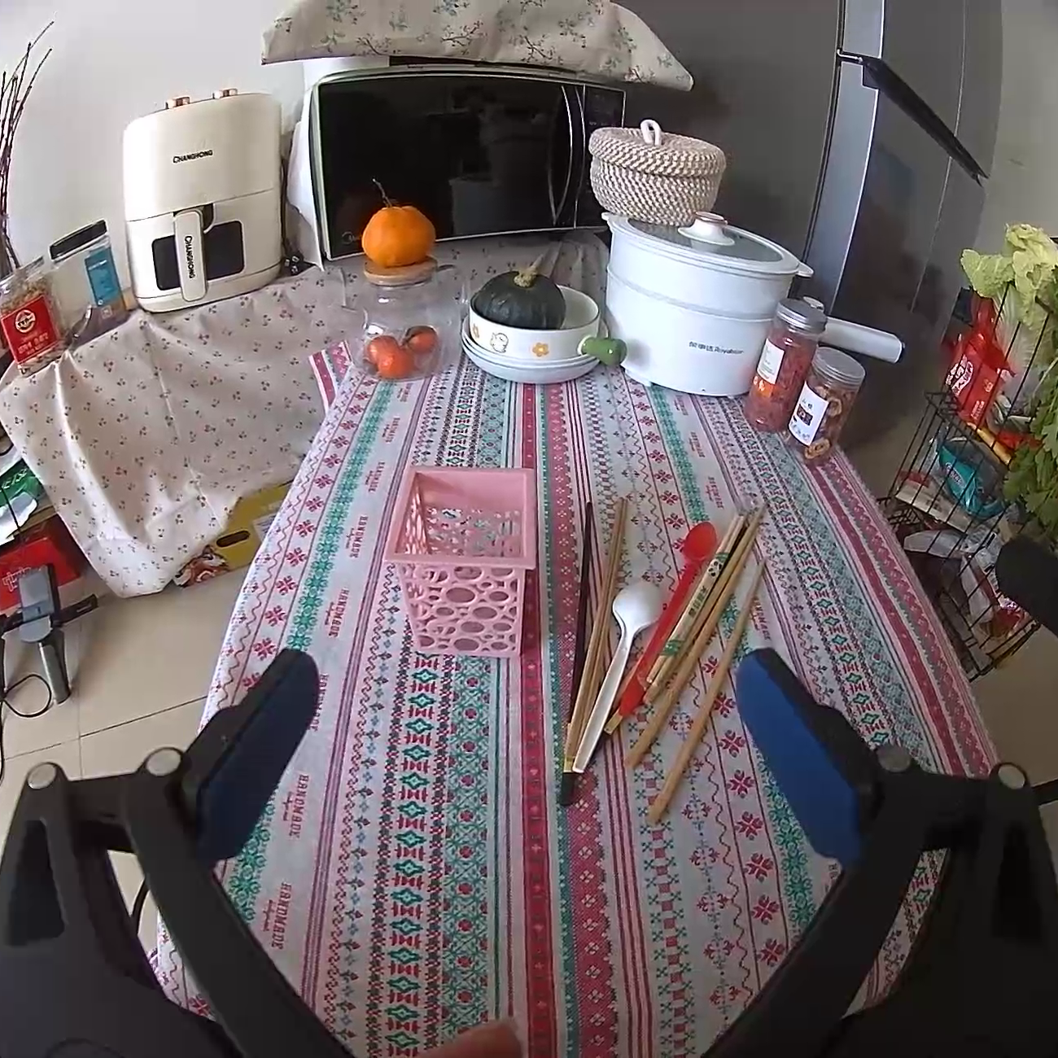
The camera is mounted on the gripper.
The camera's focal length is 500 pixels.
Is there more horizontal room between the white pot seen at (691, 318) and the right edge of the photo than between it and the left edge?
No.

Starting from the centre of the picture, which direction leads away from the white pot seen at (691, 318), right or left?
Left.

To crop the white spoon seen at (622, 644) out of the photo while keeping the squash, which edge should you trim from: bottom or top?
Bottom.

